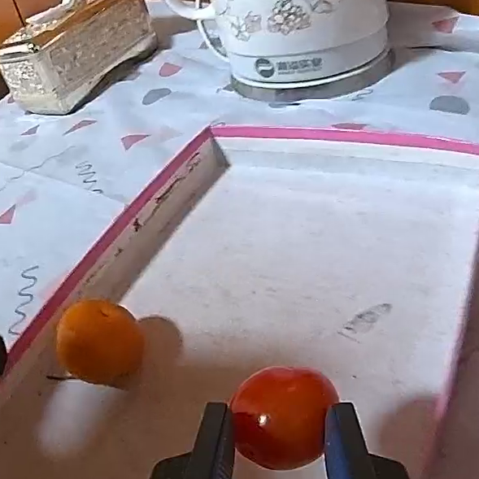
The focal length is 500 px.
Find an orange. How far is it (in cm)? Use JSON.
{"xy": [100, 342], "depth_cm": 20.9}
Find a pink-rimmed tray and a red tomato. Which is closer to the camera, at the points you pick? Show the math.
Pink-rimmed tray: at (398, 298), depth ≈ 23.1 cm
Red tomato: at (283, 429), depth ≈ 12.6 cm
Comparison: 12.6 < 23.1
Closer: red tomato
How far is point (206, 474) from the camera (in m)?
0.093
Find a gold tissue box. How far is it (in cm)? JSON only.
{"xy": [78, 47], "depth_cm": 47.7}
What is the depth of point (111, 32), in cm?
50.5
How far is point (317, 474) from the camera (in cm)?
17.9
